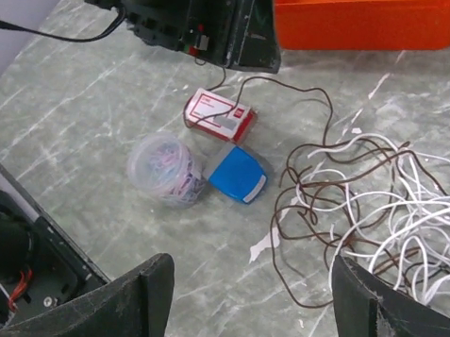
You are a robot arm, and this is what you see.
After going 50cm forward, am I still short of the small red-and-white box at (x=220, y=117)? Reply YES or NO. NO
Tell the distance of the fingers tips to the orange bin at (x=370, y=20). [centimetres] roughly 29.5cm
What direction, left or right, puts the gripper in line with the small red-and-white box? left
